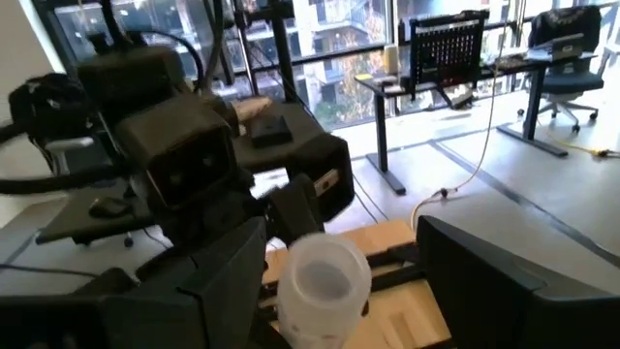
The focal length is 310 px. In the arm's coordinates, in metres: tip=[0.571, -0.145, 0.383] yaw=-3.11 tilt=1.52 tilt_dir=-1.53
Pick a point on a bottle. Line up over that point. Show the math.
Bottle: at (325, 277)
Going straight down, the gripper lands at: (353, 283)
Offset right in the image ≈ -0.011 m
Offset up in the image ≈ 0.002 m
Image right, in the arm's axes = (cos(yaw), sin(yaw)) = (cos(-3.11), sin(-3.11)) = (-1.000, -0.032)
Image up, in the arm's axes = (-sin(yaw), cos(yaw)) = (0.032, -1.000)
Move = offset right × image right + offset up × image up = -0.011 × (-1.000, -0.032) + 0.002 × (0.032, -1.000) = (0.011, -0.002) m
New position = tip + move = (0.571, -0.145) + (0.011, -0.002) = (0.582, -0.147) m
Length of the move = √(0.011² + (-0.002)²) = 0.011 m
Lined up to begin with (within 0.02 m)? 0.011 < 0.02, so yes
